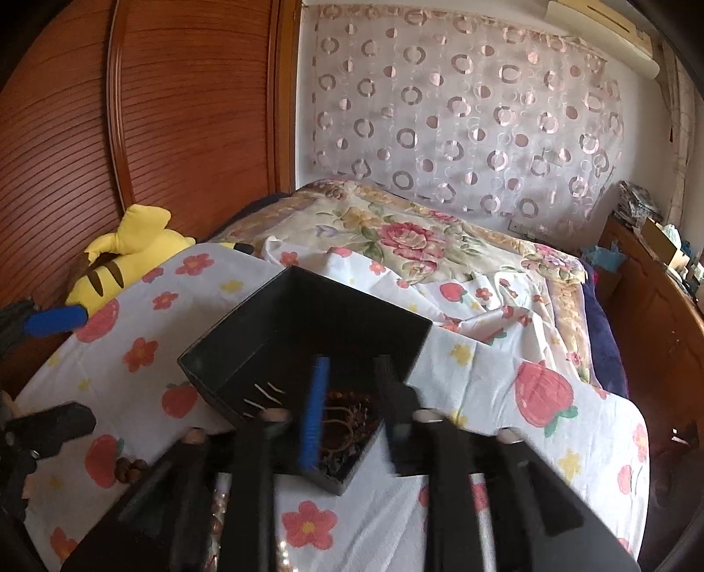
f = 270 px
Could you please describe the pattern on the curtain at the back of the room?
The curtain has a pattern of rings and round dots.
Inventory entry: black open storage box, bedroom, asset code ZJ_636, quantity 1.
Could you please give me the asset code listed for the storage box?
ZJ_636
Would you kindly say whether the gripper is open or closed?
It is open.
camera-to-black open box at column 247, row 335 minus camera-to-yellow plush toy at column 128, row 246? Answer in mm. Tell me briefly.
-258 millimeters, approximately.
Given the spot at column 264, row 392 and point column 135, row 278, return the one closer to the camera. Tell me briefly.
Looks like the spot at column 264, row 392.
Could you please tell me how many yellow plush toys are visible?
There is one yellow plush toy.
